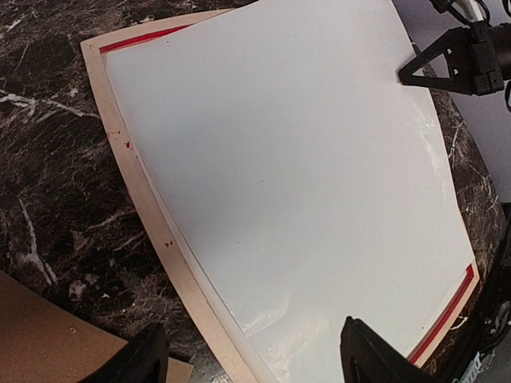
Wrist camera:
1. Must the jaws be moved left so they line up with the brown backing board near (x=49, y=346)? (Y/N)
Y.
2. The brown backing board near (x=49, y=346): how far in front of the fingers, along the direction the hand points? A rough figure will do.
Around 2 cm to go.
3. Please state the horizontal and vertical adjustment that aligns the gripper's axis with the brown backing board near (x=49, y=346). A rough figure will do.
The gripper should go 15 cm to the left and 7 cm down.
